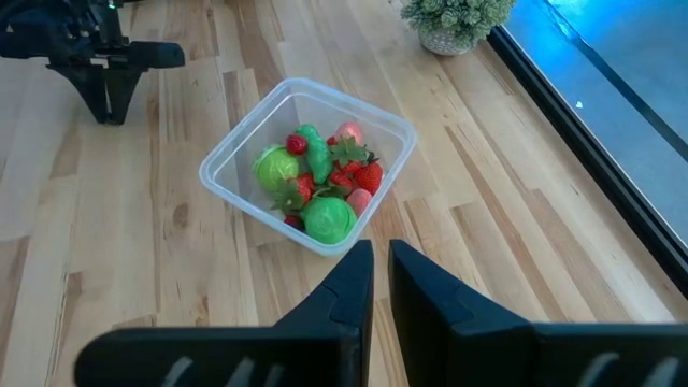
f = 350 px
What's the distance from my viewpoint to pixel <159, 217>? 38.7cm from the camera.
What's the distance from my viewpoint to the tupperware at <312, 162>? 38.5cm from the camera.
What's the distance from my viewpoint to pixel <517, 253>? 37.6cm from the camera.
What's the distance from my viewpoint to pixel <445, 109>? 48.8cm from the camera.
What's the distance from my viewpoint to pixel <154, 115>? 46.8cm from the camera.
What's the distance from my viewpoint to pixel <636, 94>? 177.7cm from the camera.
